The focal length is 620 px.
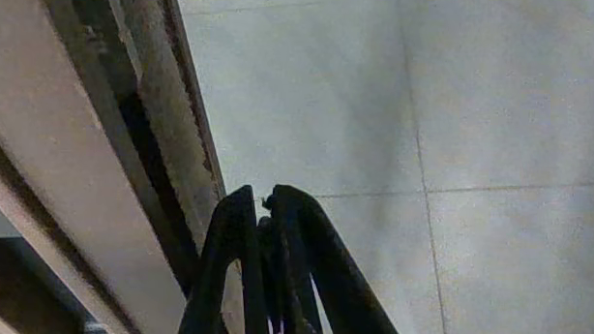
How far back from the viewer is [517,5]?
63.62 inches

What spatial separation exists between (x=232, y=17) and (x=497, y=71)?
65.4cm

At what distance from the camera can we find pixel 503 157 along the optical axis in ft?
4.567

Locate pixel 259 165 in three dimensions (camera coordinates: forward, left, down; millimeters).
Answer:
(1404, 87, -2)

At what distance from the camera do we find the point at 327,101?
4.912 feet

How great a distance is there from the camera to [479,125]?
1438 mm

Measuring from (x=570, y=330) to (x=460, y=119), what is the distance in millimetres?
500

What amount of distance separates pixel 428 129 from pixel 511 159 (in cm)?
18.3

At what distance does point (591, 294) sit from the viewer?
1.227 meters

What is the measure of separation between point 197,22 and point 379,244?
75.1cm

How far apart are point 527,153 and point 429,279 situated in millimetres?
359

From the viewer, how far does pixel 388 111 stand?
1473 millimetres

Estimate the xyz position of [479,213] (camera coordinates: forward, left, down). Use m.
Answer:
(1.329, -0.367, 0.099)

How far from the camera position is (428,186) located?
136.7 cm

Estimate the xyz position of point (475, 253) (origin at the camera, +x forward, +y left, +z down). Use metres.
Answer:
(1.285, -0.350, 0.175)

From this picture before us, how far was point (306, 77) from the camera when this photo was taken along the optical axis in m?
1.536

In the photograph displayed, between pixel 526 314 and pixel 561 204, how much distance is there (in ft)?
0.810

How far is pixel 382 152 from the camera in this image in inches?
55.85
